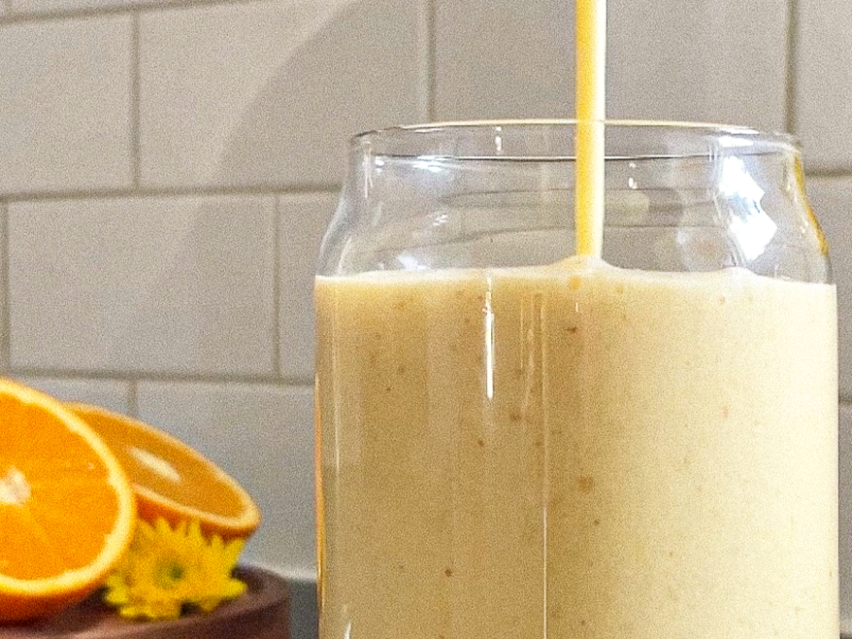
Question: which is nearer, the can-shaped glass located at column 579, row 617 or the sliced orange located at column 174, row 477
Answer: can-shaped glass

